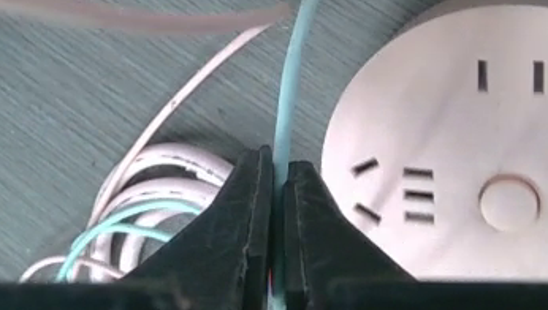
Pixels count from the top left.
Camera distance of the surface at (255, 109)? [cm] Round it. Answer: The camera is 23 centimetres from the surface at (255, 109).
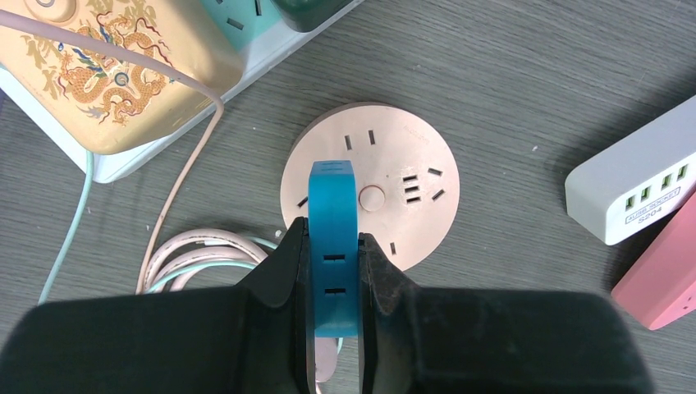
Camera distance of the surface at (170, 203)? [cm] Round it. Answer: The camera is 22 centimetres from the surface at (170, 203).
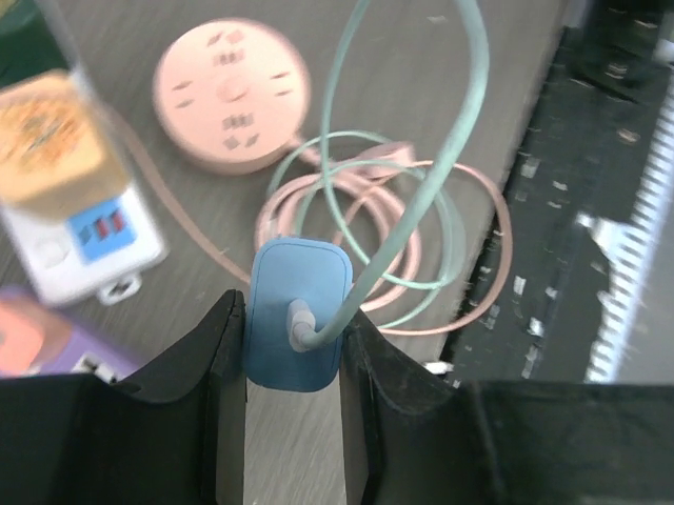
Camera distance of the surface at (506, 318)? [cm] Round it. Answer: The camera is 35 centimetres from the surface at (506, 318).
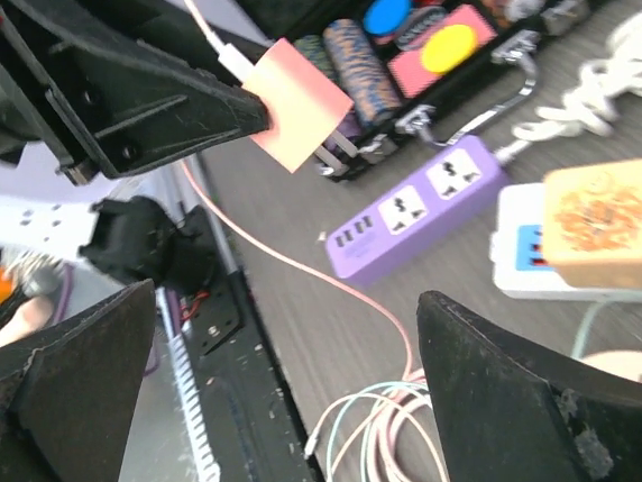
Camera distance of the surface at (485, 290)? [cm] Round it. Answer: The camera is 38 centimetres from the surface at (485, 290).
